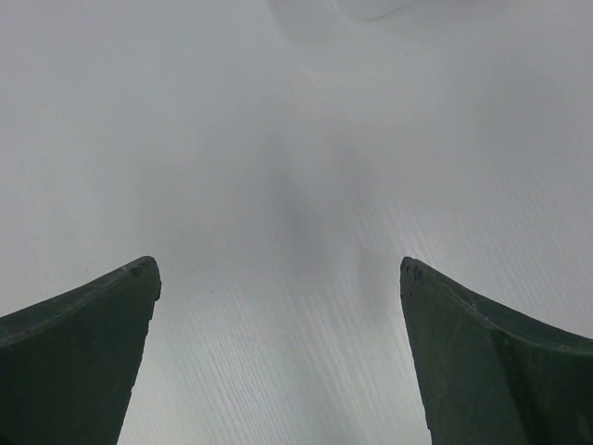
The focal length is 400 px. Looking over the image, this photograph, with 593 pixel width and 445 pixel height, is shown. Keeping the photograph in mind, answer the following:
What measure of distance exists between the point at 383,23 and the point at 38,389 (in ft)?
0.870

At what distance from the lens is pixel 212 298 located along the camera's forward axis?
26.2cm

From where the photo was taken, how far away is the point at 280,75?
0.866 feet

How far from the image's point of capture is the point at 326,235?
25.5 cm

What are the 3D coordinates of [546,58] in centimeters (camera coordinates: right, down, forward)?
(15.4, -10.1, 24.5)

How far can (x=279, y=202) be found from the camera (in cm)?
26.0

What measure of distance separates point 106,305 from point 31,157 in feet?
0.766

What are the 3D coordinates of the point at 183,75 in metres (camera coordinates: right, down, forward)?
(-0.078, -0.102, 0.272)

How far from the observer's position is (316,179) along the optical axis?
10.14 inches

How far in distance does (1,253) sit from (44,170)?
0.224 feet

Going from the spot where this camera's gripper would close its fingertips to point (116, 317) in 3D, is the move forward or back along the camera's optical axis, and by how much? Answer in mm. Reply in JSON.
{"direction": "back", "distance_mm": 35}

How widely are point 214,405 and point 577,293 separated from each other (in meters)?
0.234

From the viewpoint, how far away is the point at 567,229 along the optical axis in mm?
238

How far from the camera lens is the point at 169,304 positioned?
0.265 meters

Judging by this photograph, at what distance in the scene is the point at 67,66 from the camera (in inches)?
11.14

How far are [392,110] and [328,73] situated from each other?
4.9cm

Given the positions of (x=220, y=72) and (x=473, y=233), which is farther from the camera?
(x=220, y=72)

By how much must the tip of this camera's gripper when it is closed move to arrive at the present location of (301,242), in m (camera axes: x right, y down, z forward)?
(0.011, -0.004, 0.107)

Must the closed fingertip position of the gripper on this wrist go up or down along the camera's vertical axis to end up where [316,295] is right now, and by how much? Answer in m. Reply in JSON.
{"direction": "down", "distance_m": 0.029}

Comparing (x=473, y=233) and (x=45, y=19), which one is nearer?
(x=473, y=233)

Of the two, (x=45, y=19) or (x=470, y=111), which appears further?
(x=45, y=19)

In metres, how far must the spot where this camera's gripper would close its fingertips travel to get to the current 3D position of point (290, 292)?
0.110

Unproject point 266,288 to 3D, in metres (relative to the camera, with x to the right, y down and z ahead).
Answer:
(-0.020, 0.043, 0.258)

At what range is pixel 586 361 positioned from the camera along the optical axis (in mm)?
53

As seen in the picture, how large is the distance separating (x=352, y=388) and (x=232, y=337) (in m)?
0.083
